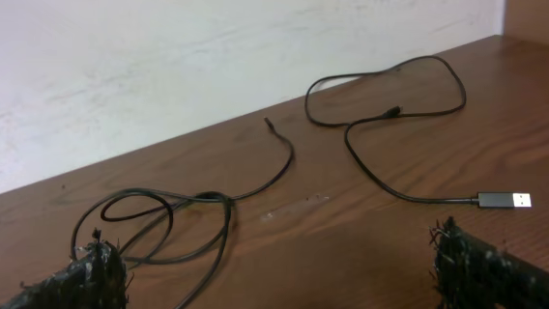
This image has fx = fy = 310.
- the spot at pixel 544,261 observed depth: 24.0 cm
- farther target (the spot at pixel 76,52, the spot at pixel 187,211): The spot at pixel 76,52
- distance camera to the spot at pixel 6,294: 36.3 cm
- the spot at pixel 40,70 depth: 52.1 cm
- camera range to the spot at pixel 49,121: 56.3 cm
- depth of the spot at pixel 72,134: 58.3 cm
